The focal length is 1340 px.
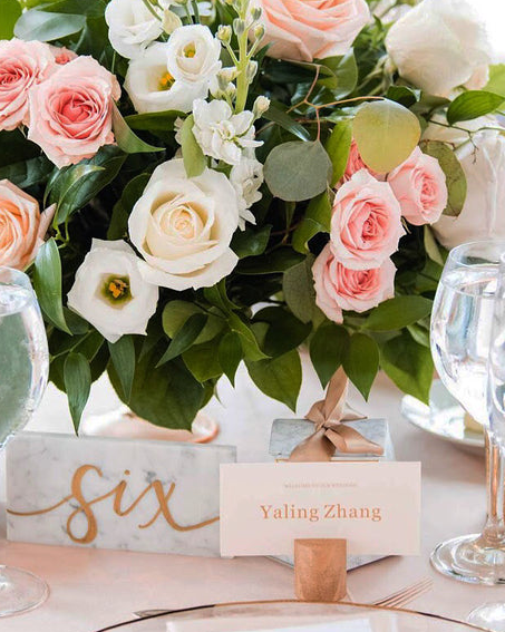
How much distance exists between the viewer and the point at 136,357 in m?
1.07

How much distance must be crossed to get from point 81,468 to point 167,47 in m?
0.34

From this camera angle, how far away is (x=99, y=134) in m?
0.98

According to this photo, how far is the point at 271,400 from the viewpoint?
1.36m

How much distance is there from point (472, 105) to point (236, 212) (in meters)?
0.26

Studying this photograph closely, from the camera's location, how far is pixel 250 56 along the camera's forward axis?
0.98m

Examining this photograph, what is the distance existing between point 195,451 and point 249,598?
0.38 ft

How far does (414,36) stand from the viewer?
1063 mm

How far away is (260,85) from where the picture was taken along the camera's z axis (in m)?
1.10

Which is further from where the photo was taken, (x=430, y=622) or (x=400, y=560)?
(x=400, y=560)

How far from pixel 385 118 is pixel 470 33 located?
0.43 ft

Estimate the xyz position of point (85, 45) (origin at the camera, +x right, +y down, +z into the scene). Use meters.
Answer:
(-0.14, -0.22, 1.08)

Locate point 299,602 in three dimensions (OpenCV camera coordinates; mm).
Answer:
(30, 186, 892)

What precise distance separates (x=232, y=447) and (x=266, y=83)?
0.31 metres

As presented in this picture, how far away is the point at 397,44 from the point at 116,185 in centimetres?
25

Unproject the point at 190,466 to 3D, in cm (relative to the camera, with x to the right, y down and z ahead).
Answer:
(-5, 12, 105)

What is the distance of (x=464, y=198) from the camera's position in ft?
3.60

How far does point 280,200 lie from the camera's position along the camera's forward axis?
1071mm

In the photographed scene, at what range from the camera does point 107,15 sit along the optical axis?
3.27 ft

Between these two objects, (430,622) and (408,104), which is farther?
(408,104)
